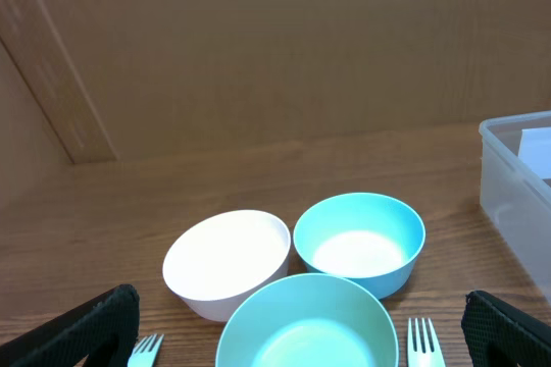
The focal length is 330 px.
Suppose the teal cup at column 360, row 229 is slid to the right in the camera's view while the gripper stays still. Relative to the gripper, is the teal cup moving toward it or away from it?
away from it
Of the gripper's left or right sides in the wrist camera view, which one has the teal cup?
right
